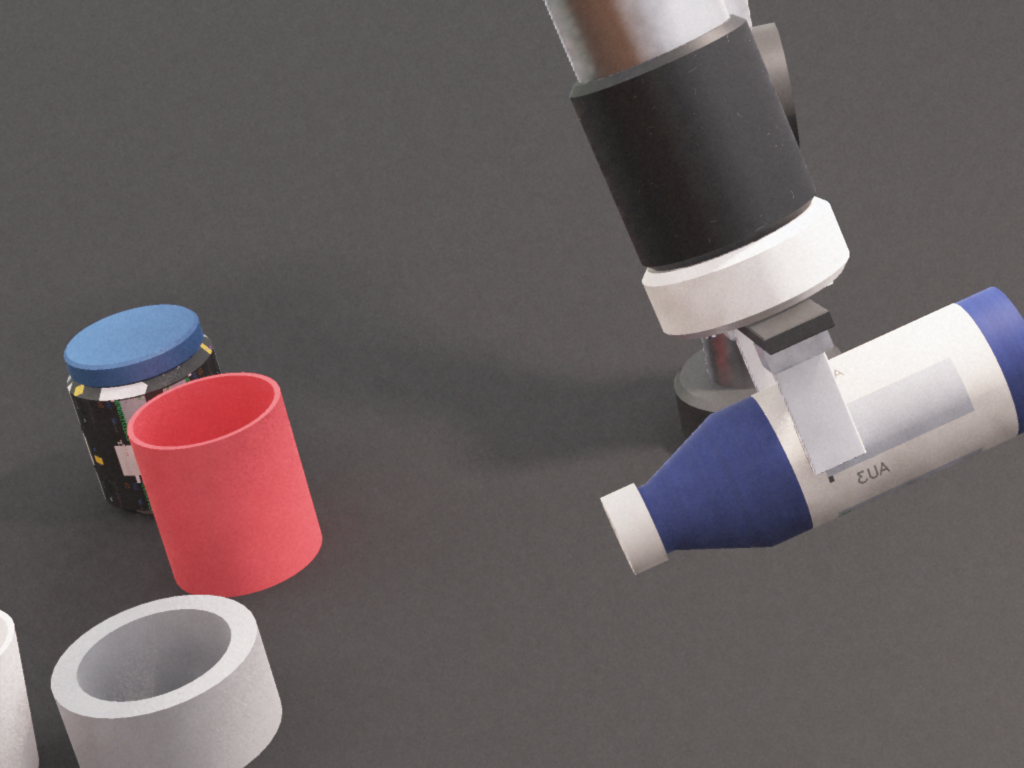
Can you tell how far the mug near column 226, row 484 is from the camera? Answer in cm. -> approximately 109.8 cm
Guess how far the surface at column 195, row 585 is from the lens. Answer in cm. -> approximately 113.2 cm
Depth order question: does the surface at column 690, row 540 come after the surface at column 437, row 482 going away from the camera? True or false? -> false
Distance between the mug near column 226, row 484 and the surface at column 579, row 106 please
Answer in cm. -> approximately 45.0 cm
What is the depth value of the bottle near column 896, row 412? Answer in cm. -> approximately 72.1 cm
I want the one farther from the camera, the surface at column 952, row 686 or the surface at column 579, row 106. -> the surface at column 952, row 686
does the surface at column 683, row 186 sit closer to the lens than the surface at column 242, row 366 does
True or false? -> true
